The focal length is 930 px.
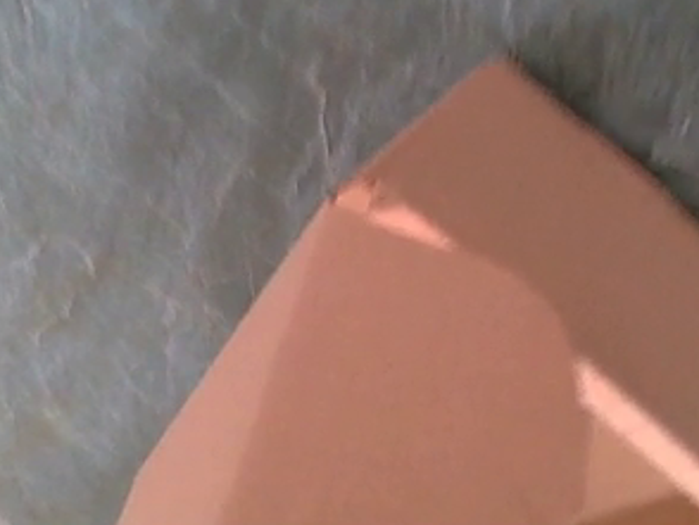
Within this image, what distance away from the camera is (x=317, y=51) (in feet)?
0.588

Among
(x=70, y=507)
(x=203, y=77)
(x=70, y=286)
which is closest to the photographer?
(x=203, y=77)

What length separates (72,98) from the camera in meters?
0.244

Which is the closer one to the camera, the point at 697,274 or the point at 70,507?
the point at 697,274

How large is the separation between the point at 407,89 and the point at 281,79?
3.2 cm

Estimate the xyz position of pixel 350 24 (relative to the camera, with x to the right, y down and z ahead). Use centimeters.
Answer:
(0.0, -4.3, 17.0)

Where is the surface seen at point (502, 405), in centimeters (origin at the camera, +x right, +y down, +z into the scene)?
(1.8, 1.7, 11.1)

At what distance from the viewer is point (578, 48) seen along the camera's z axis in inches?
5.67

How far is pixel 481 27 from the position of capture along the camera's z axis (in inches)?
6.02

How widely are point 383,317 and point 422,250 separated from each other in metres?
0.012

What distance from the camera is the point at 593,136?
0.487ft

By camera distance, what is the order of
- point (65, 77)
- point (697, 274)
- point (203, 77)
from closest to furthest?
point (697, 274), point (203, 77), point (65, 77)

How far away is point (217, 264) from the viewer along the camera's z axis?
0.250 metres

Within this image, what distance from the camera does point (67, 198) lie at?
0.280 meters

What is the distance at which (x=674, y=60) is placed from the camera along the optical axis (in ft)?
0.446

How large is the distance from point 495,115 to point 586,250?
0.082ft

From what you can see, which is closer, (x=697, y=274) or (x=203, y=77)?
(x=697, y=274)

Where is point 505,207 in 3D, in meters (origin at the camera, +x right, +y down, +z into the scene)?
(0.022, -0.008, 0.130)

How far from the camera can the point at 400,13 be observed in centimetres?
16.1

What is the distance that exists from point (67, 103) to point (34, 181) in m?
0.050

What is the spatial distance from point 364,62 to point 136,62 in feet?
0.226

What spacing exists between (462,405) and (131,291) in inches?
7.87

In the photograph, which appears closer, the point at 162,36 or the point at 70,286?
the point at 162,36
